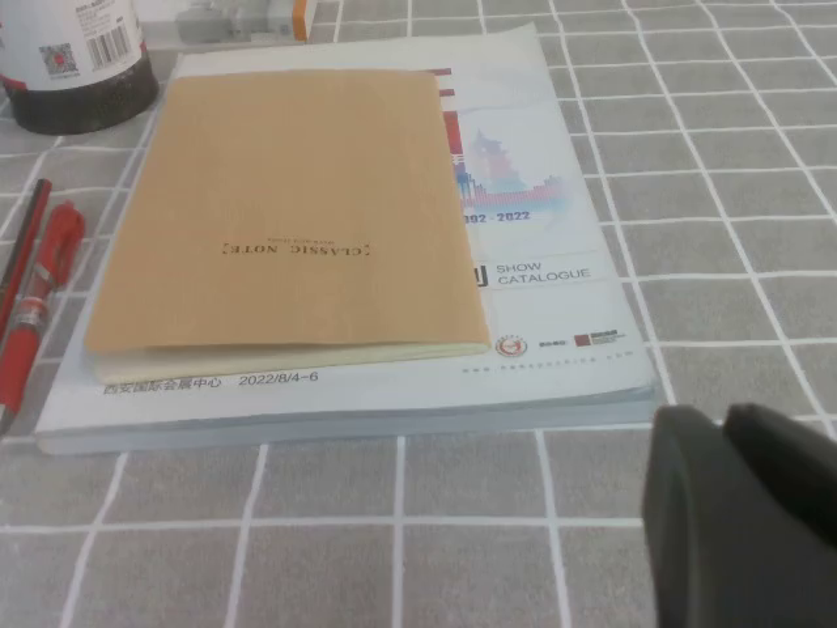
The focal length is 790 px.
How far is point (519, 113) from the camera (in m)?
0.409
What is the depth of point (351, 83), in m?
0.416
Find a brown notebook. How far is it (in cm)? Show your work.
Pixel: (292, 238)
Edges: (120, 232), (458, 206)
Span in pixels = sqrt((458 - 120)**2 + (232 - 206)**2) = 339 px
Physical span ~ 14.0 cm
Distance from the camera = focal length * physical span / span in pixels = 790 * 14.0 / 339 = 32.6 cm
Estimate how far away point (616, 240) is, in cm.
34.8
